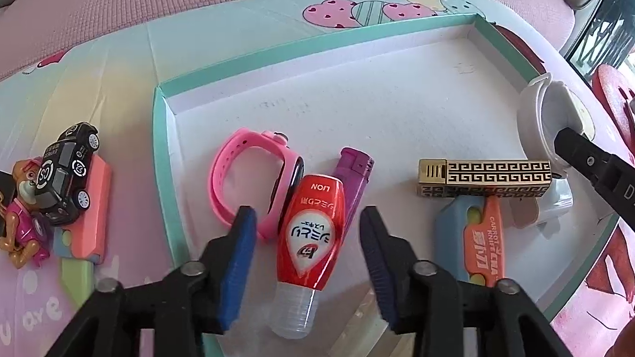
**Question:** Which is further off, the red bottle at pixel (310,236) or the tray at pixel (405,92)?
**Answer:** tray

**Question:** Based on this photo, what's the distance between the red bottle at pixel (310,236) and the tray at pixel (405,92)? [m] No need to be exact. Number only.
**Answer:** 0.14

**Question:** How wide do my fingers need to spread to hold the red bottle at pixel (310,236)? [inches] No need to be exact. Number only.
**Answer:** 1

